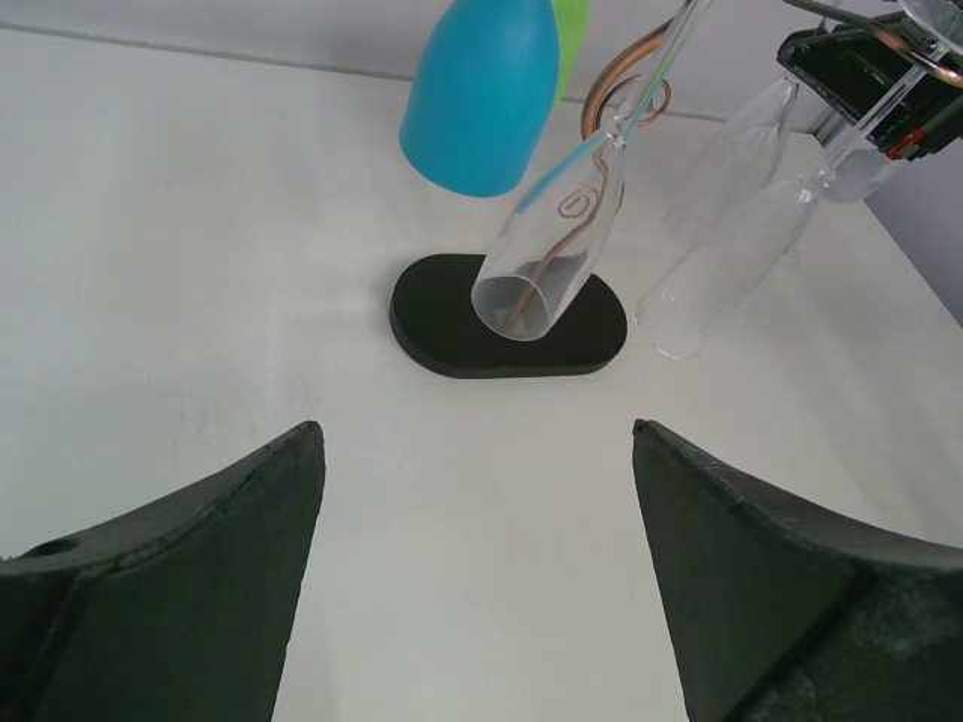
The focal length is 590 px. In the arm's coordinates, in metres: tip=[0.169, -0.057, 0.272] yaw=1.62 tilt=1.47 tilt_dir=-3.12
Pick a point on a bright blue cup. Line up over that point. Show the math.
Bright blue cup: pixel (483, 91)
Going straight down, the gripper lands at: (365, 621)
Gap right in the picture ≈ 0.014 m
Gap up in the picture ≈ 0.217 m
Picture right, in the arm's axes = (cos(yaw), sin(yaw)) = (cos(1.62), sin(1.62)) = (-0.049, 0.999)
Picture up, in the arm's axes = (-sin(yaw), cos(yaw)) = (-0.999, -0.049)
Move = gap right × picture right + gap up × picture up = 0.014 × (-0.049, 0.999) + 0.217 × (-0.999, -0.049) = (-0.217, 0.003) m
Target = tip + move = (0.169, -0.057) + (-0.217, 0.003) = (-0.048, -0.054) m
Distance to move = √((-0.217)² + 0.003²) = 0.217 m
Lined up before the move (within 0.02 m)? 0.217 ≥ 0.02, so no
